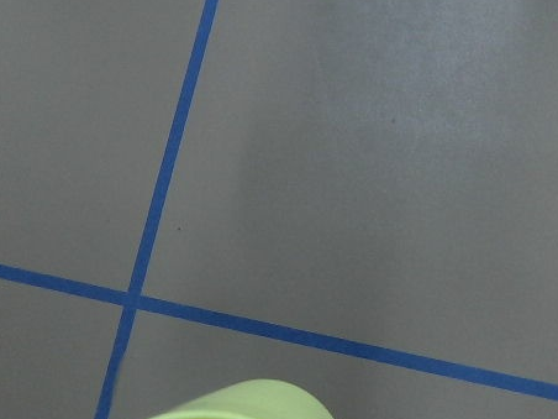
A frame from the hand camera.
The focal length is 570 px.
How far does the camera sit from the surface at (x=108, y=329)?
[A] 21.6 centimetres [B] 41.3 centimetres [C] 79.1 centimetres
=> B
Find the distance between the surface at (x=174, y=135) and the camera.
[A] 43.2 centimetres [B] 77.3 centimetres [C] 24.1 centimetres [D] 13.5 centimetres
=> A
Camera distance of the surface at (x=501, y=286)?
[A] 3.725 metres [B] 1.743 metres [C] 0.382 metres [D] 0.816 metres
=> C
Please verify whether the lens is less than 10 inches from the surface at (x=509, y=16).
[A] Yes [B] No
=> B
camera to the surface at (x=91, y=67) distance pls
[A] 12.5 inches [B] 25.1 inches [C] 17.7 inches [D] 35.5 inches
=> C
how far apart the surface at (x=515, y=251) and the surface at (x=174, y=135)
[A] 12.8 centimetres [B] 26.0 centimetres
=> B
